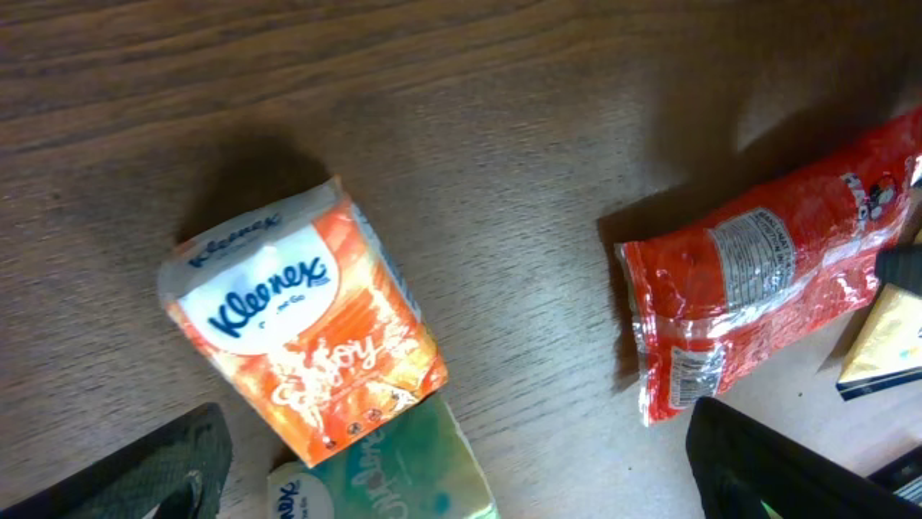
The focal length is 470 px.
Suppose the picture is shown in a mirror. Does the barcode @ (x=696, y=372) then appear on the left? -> Yes.
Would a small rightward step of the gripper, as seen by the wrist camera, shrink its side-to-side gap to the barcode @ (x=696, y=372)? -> Yes.
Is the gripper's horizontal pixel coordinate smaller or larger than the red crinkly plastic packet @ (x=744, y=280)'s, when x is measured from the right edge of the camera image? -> Larger.
